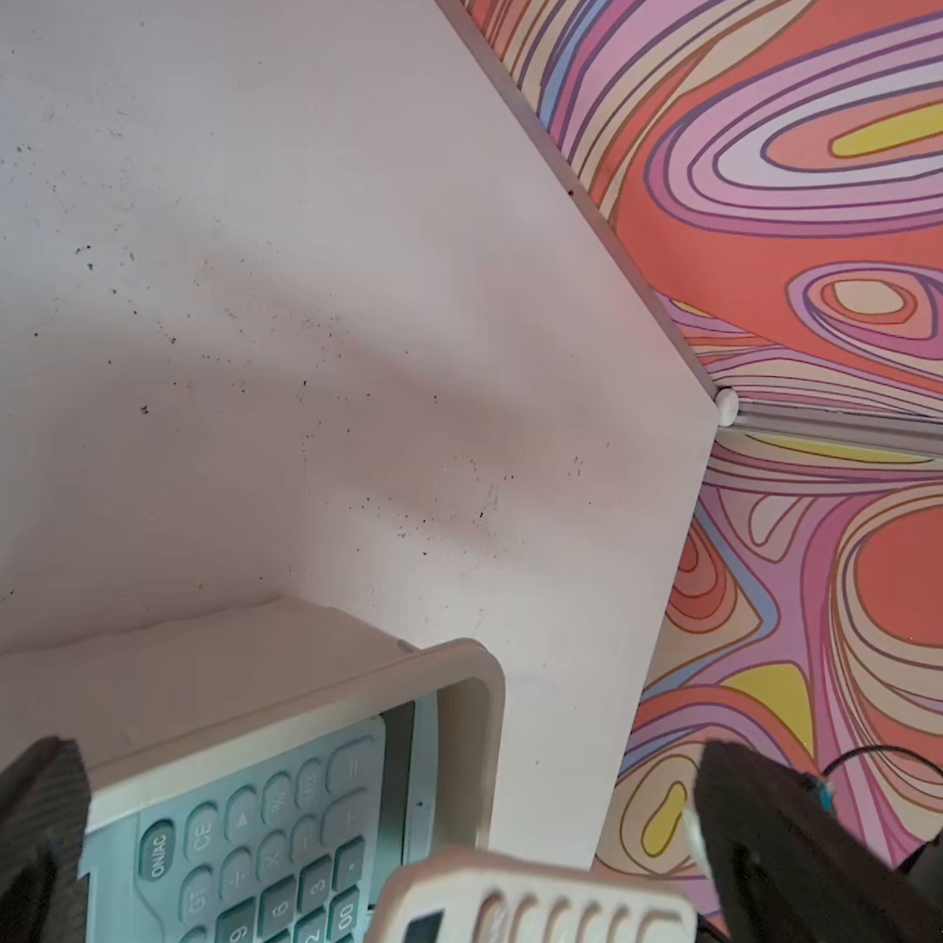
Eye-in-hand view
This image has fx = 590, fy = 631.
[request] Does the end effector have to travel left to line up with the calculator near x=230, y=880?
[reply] yes
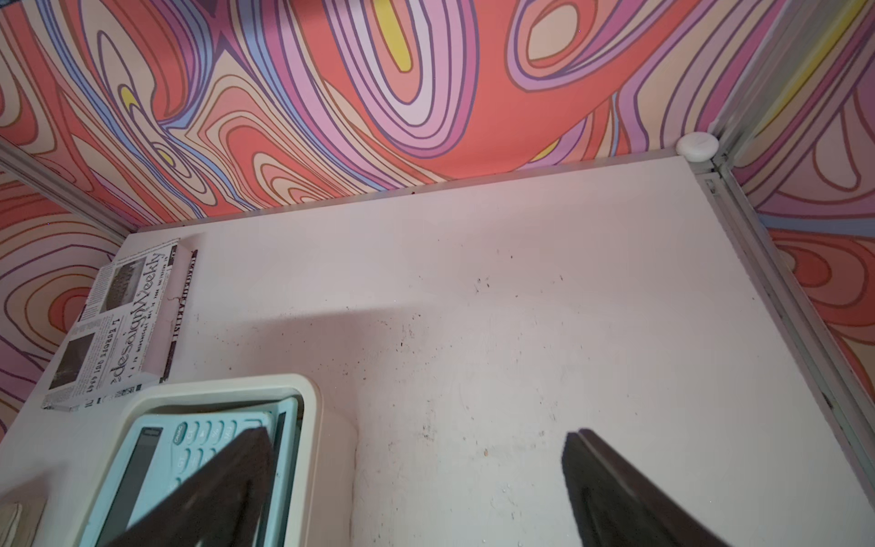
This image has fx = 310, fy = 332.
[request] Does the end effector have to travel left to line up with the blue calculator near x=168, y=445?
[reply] yes
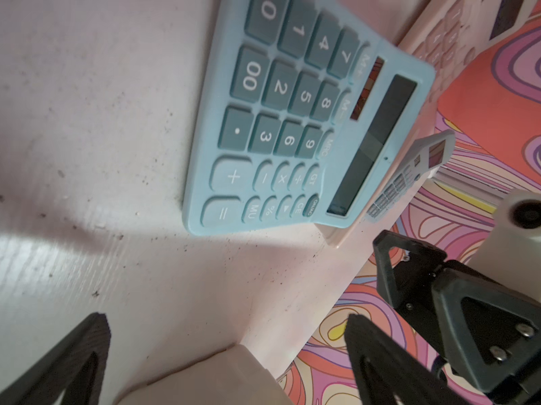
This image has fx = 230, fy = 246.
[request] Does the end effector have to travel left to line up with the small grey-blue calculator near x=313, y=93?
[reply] no
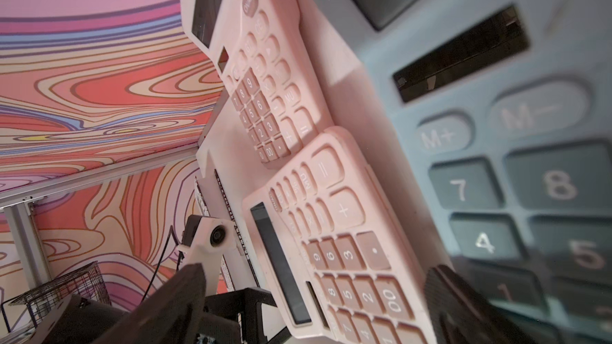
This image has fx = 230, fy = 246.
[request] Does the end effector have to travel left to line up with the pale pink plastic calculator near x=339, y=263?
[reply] no
